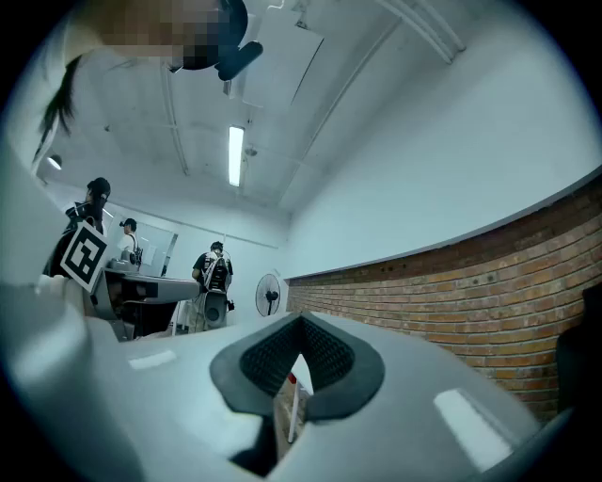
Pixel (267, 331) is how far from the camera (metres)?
I'd say 0.08 m.
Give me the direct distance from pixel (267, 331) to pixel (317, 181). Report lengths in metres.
Approximately 2.89 m.
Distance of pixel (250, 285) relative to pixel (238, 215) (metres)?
Straight line: 1.72 m.
